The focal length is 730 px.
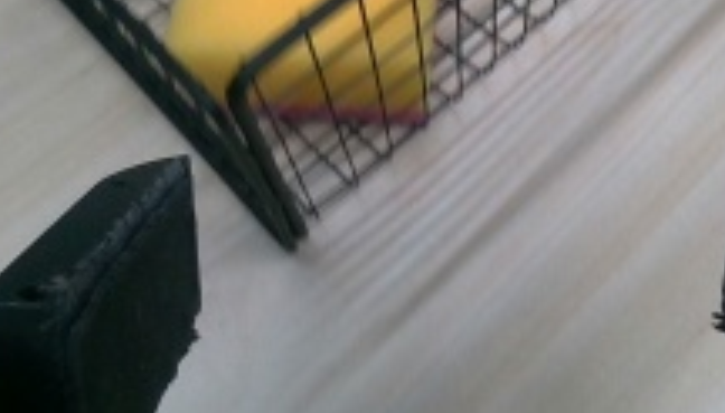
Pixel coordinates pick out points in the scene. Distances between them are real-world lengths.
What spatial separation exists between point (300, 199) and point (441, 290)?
47 mm

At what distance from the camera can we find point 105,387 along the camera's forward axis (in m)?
0.071

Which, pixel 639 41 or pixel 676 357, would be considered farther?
pixel 639 41

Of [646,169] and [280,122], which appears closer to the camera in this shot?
[646,169]

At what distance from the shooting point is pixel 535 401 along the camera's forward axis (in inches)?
7.05

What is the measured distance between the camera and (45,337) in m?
0.064

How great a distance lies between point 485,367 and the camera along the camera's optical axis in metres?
0.184

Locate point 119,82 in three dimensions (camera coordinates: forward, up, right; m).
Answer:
(0.231, 0.039, -0.076)

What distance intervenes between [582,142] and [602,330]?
5.3cm

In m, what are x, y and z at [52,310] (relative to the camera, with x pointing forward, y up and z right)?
(0.064, -0.009, -0.026)

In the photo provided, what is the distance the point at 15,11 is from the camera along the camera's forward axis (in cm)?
24.8

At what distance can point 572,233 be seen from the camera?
0.632 ft

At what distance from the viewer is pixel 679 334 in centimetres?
17.9

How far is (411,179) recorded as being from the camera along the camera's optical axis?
0.671 ft

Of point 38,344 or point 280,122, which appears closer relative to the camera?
point 38,344

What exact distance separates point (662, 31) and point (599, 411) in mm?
112

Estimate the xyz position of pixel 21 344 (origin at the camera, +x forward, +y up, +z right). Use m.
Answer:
(0.065, -0.012, -0.029)

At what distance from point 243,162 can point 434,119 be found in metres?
0.067

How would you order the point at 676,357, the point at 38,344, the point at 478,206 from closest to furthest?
the point at 38,344, the point at 676,357, the point at 478,206

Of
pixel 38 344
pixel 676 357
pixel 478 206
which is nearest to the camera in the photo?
pixel 38 344

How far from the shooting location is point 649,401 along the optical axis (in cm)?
17.5

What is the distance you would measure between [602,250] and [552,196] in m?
0.020

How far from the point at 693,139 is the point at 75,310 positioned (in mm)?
177
